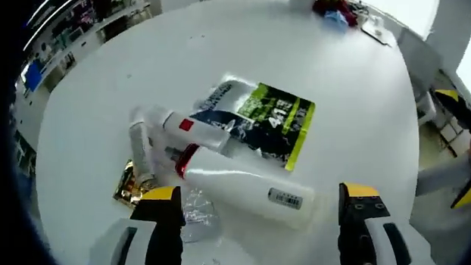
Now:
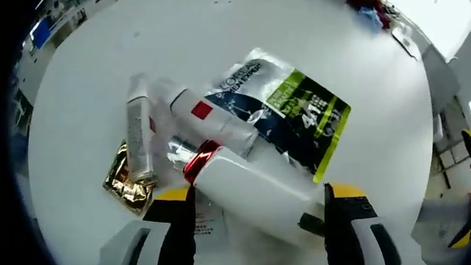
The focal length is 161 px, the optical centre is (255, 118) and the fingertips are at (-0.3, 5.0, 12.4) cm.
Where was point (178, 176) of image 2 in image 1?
[174, 176]
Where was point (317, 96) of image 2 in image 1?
[282, 100]
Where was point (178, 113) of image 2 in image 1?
[169, 130]
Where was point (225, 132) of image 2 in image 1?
[205, 138]
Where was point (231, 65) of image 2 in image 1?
[207, 89]
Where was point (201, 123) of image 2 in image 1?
[186, 134]
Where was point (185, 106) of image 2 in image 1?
[174, 124]
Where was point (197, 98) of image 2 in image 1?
[182, 117]
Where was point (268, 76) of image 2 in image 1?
[238, 93]
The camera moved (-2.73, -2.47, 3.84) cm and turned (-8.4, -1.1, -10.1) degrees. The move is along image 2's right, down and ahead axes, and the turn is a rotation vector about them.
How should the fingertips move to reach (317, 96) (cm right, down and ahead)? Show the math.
Match in image 1: (282, 100)
Lens distortion: too large to triangulate
Estimated depth ≈ 19.4 cm
Right of the camera ≈ 8.0 cm
Down from the camera ≈ -2.9 cm
From the fingertips = (right, down, depth) − fingertips = (8.0, -2.9, 19.4) − (-0.3, 5.0, 12.4) = (8.3, -7.9, 7.0) cm
Between the fingers? no
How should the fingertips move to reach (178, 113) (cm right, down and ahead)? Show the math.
Match in image 1: (169, 130)
Lens distortion: large, but it mostly cancels out here
With the camera's turn undone = (169, 130) rotated by (8.4, 1.1, 10.1) degrees = (174, 92)
Shift in y = 92 − 113 = -21 px
Pixels from centre = 92 − 118 = -26 px
Depth = (focal length × move down − pixels from centre × move ahead) / shift = (161 × (-2.47) − (-26) × 3.84) / (-21) = (-397.67 − (-99.84)) / (-21) = -297.83 / (-21) = 14.2 cm
Right of the camera ≈ -7.4 cm
Down from the camera ≈ -0.5 cm
From the fingertips = (right, down, depth) − fingertips = (-7.4, -0.5, 14.2) − (-0.3, 5.0, 12.4) = (-7.1, -5.5, 1.8) cm
Between the fingers? no
